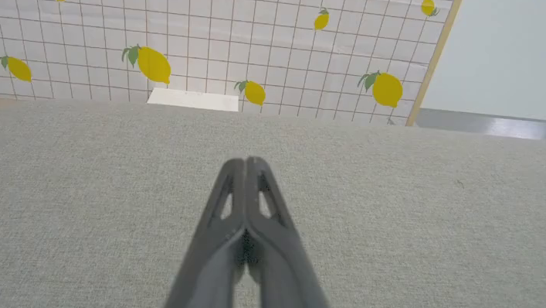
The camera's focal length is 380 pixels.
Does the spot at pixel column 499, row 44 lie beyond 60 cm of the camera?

yes

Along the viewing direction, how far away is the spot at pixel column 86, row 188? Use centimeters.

about 30 cm

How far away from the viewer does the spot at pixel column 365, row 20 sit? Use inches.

about 36 in

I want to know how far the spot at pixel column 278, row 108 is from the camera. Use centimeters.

about 101 cm

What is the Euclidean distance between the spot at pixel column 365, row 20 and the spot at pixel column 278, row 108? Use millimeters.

about 298 mm

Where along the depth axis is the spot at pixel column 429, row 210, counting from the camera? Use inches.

about 13 in

